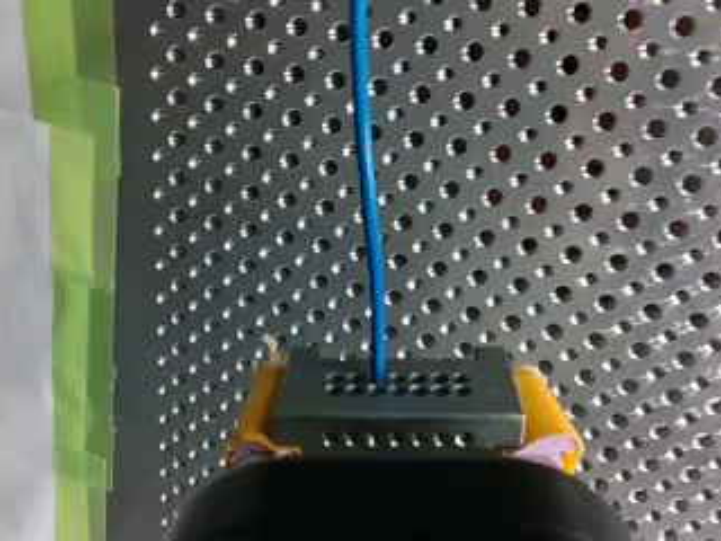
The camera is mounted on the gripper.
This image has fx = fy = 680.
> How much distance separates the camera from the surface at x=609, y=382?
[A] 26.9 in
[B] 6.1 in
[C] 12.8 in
C
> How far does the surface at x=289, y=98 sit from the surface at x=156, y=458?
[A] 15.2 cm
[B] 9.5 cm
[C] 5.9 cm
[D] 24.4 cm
D
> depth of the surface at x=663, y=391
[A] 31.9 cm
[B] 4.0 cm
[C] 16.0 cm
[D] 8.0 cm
A
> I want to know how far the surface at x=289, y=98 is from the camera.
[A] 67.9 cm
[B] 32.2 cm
B
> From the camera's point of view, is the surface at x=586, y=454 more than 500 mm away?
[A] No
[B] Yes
A
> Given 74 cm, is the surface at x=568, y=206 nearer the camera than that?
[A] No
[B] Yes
B
